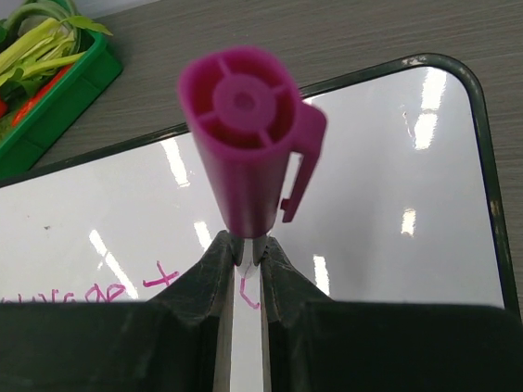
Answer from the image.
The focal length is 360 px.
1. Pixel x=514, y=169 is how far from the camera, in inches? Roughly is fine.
approximately 12 inches
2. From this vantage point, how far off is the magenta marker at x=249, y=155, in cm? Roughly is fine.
approximately 6 centimetres
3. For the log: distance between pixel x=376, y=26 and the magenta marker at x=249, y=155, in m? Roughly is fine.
approximately 0.40 metres
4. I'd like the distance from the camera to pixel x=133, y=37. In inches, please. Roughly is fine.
approximately 22 inches
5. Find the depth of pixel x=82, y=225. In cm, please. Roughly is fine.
approximately 23 centimetres
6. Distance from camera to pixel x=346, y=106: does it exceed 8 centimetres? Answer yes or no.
yes
